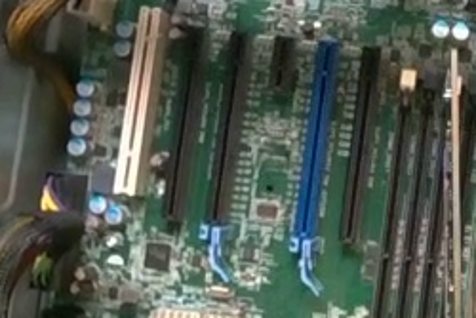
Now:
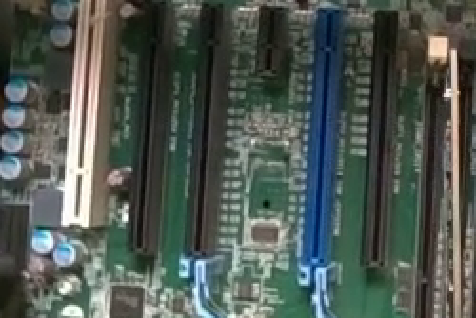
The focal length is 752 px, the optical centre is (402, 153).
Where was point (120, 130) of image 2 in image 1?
[162, 124]
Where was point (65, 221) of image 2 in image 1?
[116, 190]
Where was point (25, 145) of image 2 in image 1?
[89, 130]
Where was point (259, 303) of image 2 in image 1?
[259, 264]
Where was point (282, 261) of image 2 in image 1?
[279, 234]
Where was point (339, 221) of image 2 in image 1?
[324, 206]
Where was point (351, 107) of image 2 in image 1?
[340, 118]
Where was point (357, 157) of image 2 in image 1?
[341, 157]
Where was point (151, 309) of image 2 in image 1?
[175, 262]
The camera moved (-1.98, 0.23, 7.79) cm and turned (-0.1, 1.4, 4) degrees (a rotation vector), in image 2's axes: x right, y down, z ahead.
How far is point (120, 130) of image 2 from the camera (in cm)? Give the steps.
Match in image 1: (162, 124)
Lens distortion: small
With the camera's turn undone = (162, 124) rotated by (0.1, -1.4, -4) degrees = (140, 140)
Shift in x = 140 - 120 = 20 px
Pixels from centre = 140 - 402 = -262 px
Depth = (focal length * move right - pixels from centre * move ahead) / shift = (752 * (-1.98) - (-262) * 7.79) / 20 = (-1488.96 - (-2040.98)) / 20 = 552.02 / 20 = 27.6 cm
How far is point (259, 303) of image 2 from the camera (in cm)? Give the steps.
Match in image 1: (259, 264)
Lens distortion: small
With the camera's turn undone = (259, 264) rotated by (0.1, -1.4, -4) degrees = (248, 274)
Shift in y = 274 - 303 = -29 px
Pixels from centre = 274 - 153 = 121 px
Depth = (focal length * move down - pixels from centre * move ahead) / shift = (752 * 0.23 - 121 * 7.79) / (-29) = (172.96 - 942.59) / (-29) = -769.63 / (-29) = 26.5 cm
